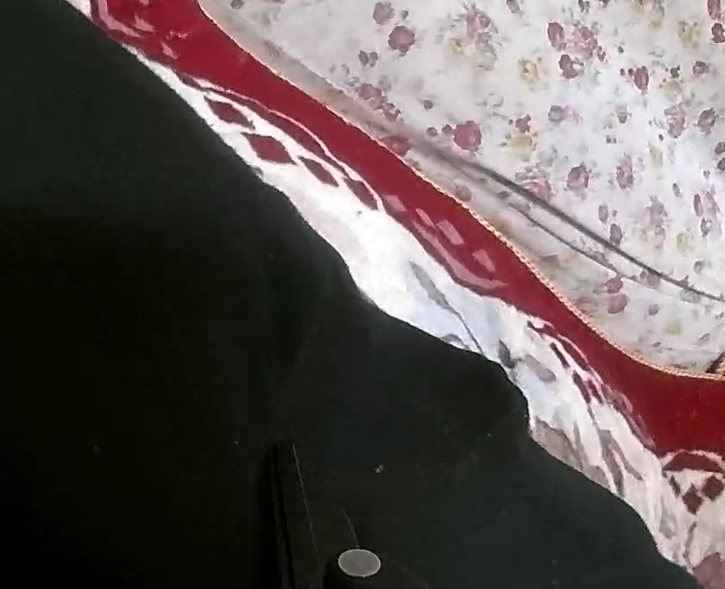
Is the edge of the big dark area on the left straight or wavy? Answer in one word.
Wavy

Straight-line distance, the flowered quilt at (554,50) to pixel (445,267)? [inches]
9.9 in

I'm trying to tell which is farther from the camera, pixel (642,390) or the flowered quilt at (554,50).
Pixel (642,390)

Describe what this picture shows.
A large black cloth covers much of the view, next to a red and white patterned textile and a pale flowered surface, with part of a dark gripper at the bottom.

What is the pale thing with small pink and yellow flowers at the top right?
It is a piece of floral-patterned material.

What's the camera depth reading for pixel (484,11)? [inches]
15.3 in

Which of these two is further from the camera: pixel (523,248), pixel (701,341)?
Pixel (701,341)

